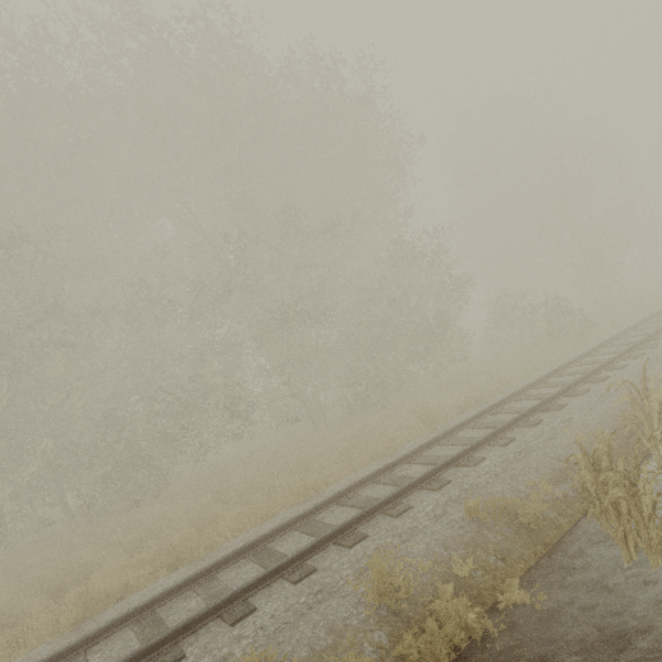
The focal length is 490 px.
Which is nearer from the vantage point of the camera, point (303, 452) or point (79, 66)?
point (303, 452)

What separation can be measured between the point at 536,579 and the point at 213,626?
4434 mm

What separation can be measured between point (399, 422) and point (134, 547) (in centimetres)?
860

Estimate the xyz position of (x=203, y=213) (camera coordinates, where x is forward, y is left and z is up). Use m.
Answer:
(23.91, 5.71, 5.22)

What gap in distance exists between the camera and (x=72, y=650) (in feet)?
23.1

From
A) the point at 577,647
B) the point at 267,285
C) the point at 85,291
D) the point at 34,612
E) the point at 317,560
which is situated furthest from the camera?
the point at 85,291

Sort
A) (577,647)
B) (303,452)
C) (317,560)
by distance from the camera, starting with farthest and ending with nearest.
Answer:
(303,452) → (317,560) → (577,647)

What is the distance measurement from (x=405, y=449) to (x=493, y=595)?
6.46m

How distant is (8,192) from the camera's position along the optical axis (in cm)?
1865

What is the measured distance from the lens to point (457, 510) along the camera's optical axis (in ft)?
24.8

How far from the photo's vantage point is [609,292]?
82.7 feet

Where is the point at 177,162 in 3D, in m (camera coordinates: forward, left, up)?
(20.38, 5.77, 6.36)

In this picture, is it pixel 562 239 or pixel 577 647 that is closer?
pixel 577 647

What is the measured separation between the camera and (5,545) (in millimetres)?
17006

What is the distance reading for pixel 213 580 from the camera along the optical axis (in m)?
7.86

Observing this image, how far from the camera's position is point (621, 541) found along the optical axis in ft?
18.3

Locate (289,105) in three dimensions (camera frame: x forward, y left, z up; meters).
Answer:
(22.20, 1.58, 9.41)

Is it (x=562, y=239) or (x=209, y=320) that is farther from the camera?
(x=562, y=239)

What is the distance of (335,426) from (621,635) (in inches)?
574

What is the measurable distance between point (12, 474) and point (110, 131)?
13.6 metres
